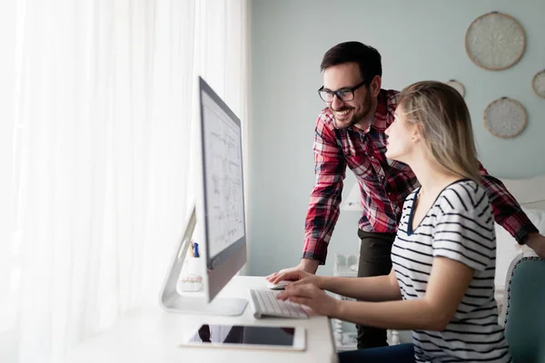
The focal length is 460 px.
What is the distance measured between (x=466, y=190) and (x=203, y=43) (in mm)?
1403

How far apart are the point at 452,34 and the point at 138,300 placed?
2.72 metres

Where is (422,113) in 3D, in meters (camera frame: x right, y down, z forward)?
(0.36, -0.16, 1.08)

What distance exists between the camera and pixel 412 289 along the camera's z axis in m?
1.07

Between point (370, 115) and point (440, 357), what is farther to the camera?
point (370, 115)

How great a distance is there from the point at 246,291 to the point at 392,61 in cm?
228

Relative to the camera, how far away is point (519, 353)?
1057 mm

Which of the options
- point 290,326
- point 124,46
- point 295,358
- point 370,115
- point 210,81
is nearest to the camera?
point 295,358

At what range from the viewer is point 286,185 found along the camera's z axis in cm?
316

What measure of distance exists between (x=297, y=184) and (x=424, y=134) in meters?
2.08

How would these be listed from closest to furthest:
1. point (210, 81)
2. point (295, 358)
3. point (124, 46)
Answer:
1. point (295, 358)
2. point (124, 46)
3. point (210, 81)

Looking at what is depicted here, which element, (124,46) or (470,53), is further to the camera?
(470,53)

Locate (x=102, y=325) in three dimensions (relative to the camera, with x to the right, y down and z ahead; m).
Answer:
(-0.41, 0.35, 1.10)

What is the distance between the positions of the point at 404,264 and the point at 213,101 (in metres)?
0.60

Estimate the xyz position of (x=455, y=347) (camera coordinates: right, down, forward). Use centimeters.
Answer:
(40, 36, 99)

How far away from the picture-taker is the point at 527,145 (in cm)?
301

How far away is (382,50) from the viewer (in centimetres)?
308

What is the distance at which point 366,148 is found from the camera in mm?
1694

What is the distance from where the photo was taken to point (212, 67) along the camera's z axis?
2176 mm

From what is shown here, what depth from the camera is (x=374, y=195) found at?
5.94 feet

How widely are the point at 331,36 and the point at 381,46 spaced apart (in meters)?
0.34

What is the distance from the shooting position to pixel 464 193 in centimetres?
97

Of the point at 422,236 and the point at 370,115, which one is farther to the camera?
the point at 370,115
